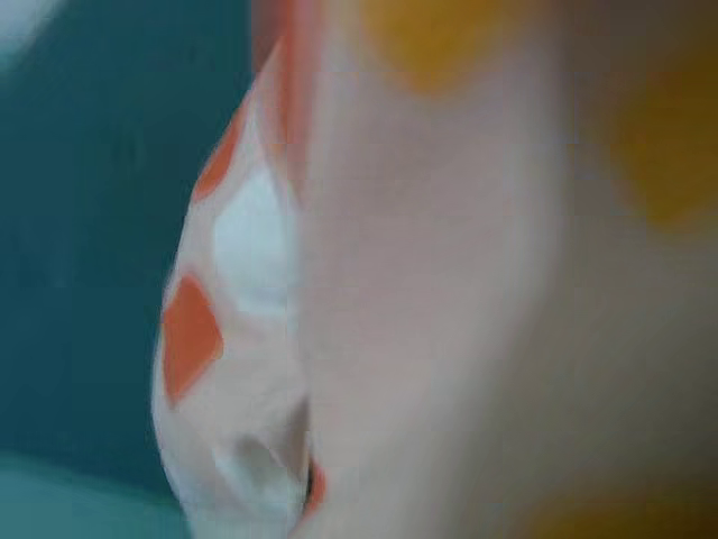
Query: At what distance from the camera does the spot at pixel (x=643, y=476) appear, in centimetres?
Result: Roughly 7.3 cm.
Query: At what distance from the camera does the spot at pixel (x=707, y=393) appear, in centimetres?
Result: Roughly 7.5 cm.
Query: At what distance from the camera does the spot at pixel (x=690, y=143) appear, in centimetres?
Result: Roughly 8.6 cm.
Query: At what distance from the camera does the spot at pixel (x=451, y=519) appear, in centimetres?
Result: Roughly 9.1 cm.
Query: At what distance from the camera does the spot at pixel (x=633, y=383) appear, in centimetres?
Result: Roughly 8.1 cm.
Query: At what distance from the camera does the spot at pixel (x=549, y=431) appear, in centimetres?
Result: Roughly 8.6 cm.
